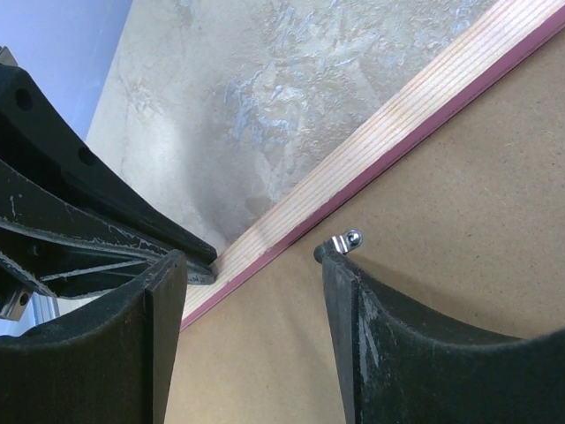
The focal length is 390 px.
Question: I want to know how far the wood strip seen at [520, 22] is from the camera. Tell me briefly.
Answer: Around 11 centimeters.

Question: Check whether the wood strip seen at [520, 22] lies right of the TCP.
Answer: yes

